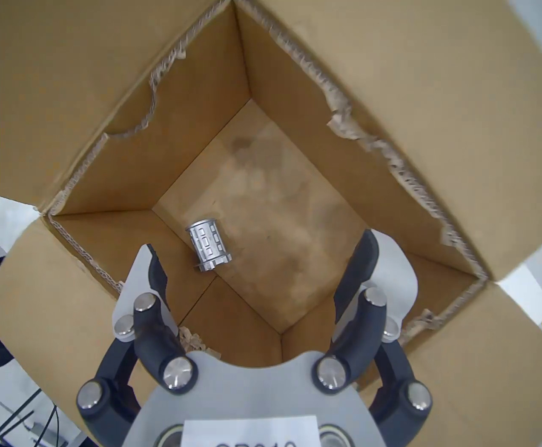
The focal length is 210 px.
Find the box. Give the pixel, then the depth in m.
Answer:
(296, 61), 0.145 m

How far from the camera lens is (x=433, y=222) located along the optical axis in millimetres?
162

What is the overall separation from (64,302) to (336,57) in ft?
0.952

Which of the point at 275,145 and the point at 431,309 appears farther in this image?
the point at 275,145

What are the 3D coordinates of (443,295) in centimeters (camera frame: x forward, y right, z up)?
(16.8, 14.4, -6.1)

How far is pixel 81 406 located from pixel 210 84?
239 mm

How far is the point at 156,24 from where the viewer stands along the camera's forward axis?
133 millimetres

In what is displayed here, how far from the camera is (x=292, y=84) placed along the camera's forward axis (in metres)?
0.172

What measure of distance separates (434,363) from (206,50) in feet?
1.015

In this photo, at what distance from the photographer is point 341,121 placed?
15.8 cm

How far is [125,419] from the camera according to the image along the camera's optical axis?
6.0cm

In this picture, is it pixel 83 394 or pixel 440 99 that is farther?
pixel 440 99

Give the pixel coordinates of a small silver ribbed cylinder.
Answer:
(208, 245)

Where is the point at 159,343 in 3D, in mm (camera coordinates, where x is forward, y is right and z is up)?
(71, -39, -43)

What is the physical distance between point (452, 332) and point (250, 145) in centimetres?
29.4

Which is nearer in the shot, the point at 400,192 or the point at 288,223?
the point at 400,192

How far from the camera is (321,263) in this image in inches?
12.42

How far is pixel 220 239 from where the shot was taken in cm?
29.2

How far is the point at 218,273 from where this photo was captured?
0.320 m
